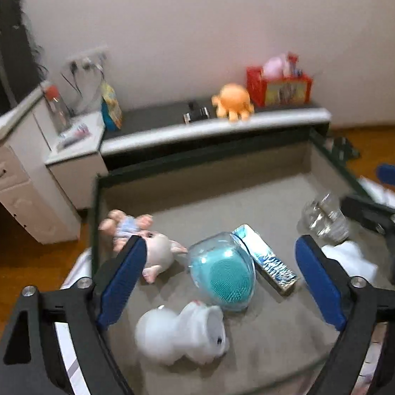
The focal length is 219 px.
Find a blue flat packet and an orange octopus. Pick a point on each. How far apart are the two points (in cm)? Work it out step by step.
Blue flat packet: at (268, 261), depth ~ 18.9 cm
Orange octopus: at (233, 107), depth ~ 96.6 cm
Gap in the image plane ~ 40.5 cm
Depth gap = 96.6 - 18.9 = 77.7 cm
Straight-line distance = sqrt(gap in the image plane**2 + depth gap**2) = sqrt(40.5**2 + 77.7**2) = 87.6 cm
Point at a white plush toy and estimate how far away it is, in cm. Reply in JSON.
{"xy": [185, 331], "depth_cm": 11.7}
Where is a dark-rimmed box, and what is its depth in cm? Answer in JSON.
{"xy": [188, 161], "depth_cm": 24.4}
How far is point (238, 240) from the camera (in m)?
0.20
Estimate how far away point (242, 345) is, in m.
0.15
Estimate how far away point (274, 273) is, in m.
0.18
